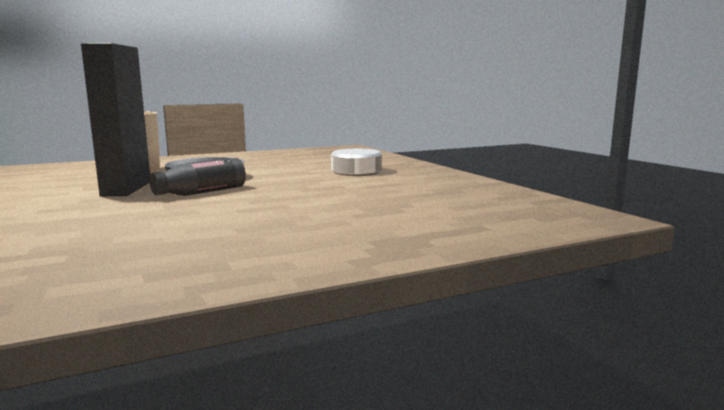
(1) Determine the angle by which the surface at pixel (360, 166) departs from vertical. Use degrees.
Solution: 0
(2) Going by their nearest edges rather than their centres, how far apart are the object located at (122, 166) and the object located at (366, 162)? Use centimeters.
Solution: 29
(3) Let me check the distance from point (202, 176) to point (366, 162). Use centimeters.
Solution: 27
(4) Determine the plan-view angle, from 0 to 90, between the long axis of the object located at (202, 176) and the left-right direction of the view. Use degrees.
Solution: 44
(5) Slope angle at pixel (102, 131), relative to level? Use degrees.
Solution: 90
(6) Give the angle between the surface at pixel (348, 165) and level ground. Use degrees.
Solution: 90
